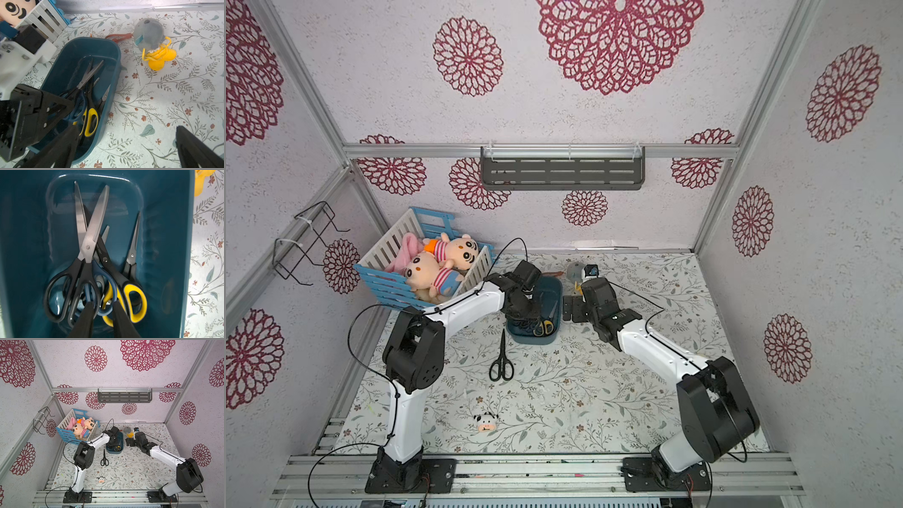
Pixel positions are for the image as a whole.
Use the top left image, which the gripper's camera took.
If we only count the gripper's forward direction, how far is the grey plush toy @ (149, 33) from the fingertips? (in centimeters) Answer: around 19.7 cm
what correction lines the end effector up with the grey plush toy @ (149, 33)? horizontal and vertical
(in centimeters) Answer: right: 5.2 cm, up: 5.6 cm
